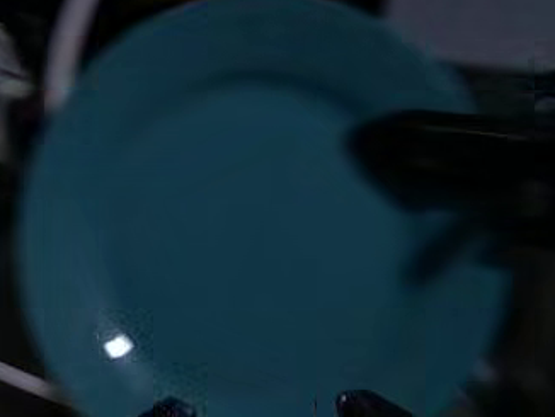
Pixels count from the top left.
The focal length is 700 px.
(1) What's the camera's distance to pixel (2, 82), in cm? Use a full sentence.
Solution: From the viewpoint of this photo, pixel (2, 82) is 47.9 cm away.
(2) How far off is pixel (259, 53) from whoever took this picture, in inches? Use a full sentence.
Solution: The distance from the camera to pixel (259, 53) is 11.1 in.
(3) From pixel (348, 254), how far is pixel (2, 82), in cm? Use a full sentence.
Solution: The real-world distance between pixel (348, 254) and pixel (2, 82) is approximately 31.4 cm.
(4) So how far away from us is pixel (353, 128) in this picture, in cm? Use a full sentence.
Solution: Pixel (353, 128) sits 28.3 cm from the camera.
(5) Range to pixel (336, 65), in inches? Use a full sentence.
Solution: Along the camera's viewing axis, pixel (336, 65) is 10.9 in out.
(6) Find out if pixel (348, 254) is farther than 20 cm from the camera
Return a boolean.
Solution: true
